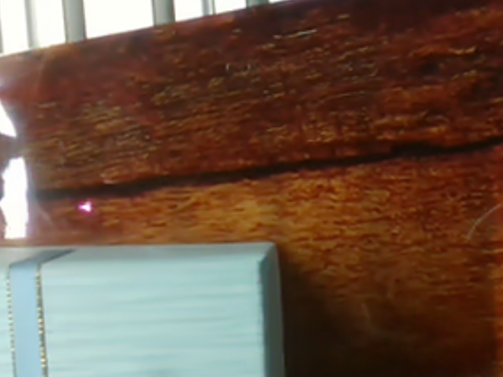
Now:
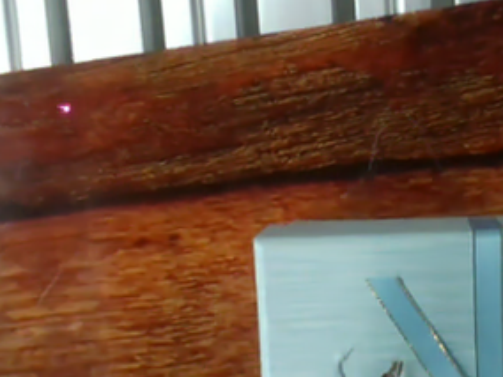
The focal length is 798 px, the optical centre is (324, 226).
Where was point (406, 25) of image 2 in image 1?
[43, 59]
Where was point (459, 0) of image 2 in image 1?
[89, 35]
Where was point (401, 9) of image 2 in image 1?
[40, 44]
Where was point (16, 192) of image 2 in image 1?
out of view
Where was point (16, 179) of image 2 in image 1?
out of view
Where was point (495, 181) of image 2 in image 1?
[128, 210]
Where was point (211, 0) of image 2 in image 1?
out of view
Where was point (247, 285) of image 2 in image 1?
out of view
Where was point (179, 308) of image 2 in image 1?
out of view
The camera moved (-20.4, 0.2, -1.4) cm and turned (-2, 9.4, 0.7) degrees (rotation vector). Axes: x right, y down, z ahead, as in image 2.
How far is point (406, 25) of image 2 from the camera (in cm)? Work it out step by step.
Same point in image 1: (43, 59)
Lens distortion: small
Without the rotation = (43, 59) rotated by (2, -9.4, -0.7) degrees = (-120, 20)
Shift in x = -120 - 406 = -526 px
Pixels from centre = -120 - 324 = -444 px
Depth = (focal length * move right - pixels from centre * move ahead) / shift = (798 * (-20.4) - (-444) * (-1.4)) / (-526) = (-16279.2 - 621.6) / (-526) = -16900.8 / (-526) = 32.1 cm
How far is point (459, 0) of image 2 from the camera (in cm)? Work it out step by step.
Same point in image 1: (89, 35)
Lens distortion: small
Without the rotation = (89, 35) rotated by (2, -9.4, -0.7) degrees = (-68, -5)
Shift in x = -68 - 459 = -527 px
Pixels from centre = -68 - 324 = -392 px
Depth = (focal length * move right - pixels from centre * move ahead) / shift = (798 * (-20.4) - (-392) * (-1.4)) / (-527) = (-16279.2 - 548.8) / (-527) = -16828 / (-527) = 31.9 cm
